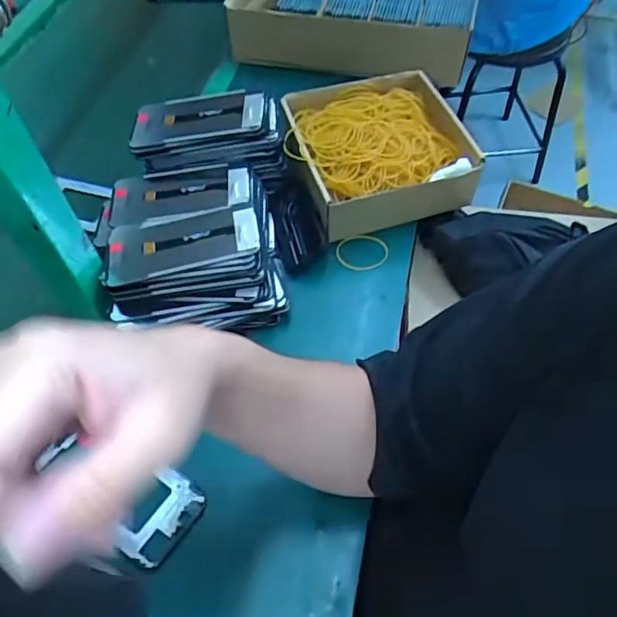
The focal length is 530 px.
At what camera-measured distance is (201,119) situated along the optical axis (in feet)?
1.998

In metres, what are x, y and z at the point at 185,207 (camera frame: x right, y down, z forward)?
(-0.133, -0.109, 0.573)

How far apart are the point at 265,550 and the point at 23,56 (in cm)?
97.7

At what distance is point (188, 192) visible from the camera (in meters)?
0.597

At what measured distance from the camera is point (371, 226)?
631 mm

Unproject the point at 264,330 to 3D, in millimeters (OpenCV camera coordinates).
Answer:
(-48, 24, 568)

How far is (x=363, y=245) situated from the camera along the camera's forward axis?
0.627 metres

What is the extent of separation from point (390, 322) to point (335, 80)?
0.458m

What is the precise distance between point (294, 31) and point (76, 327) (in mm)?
760

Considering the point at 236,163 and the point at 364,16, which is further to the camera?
the point at 364,16

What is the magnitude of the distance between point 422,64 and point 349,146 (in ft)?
0.912

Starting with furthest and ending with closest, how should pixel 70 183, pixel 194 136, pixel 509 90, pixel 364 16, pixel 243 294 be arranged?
pixel 509 90
pixel 364 16
pixel 70 183
pixel 194 136
pixel 243 294

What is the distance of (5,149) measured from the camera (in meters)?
0.385

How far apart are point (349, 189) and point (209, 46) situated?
61.7 centimetres

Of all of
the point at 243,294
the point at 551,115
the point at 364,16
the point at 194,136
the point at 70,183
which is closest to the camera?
the point at 243,294

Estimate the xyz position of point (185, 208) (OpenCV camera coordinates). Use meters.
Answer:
(-0.133, -0.108, 0.572)

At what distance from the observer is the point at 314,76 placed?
2.759 feet

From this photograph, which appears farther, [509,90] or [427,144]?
[509,90]

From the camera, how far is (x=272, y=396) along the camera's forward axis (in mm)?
310

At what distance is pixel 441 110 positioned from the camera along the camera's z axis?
68.2 centimetres

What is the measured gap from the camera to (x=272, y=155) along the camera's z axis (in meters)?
0.611

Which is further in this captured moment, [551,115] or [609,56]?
[609,56]

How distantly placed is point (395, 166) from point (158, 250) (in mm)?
280
